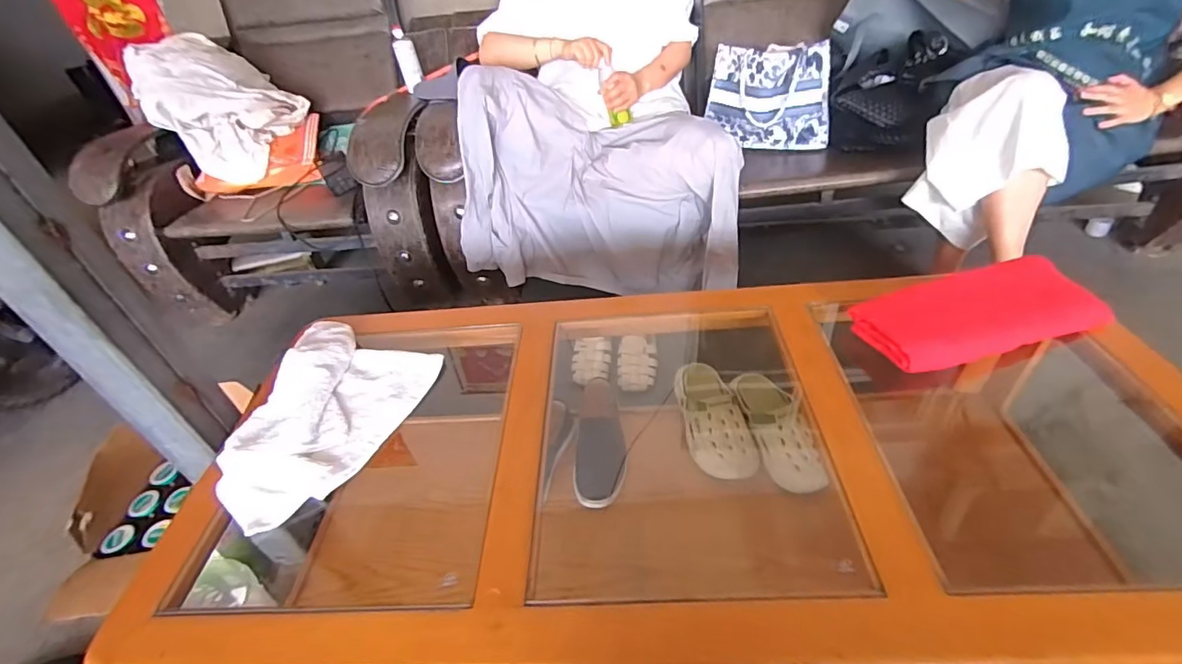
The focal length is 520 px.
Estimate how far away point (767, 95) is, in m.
1.309
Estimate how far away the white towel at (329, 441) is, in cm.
71.5
